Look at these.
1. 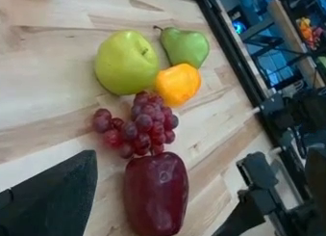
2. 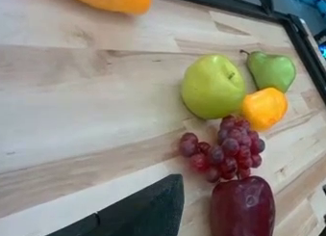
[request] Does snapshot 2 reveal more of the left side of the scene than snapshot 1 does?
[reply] yes
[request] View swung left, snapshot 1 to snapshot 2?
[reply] yes
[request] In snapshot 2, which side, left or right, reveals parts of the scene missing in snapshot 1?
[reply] left
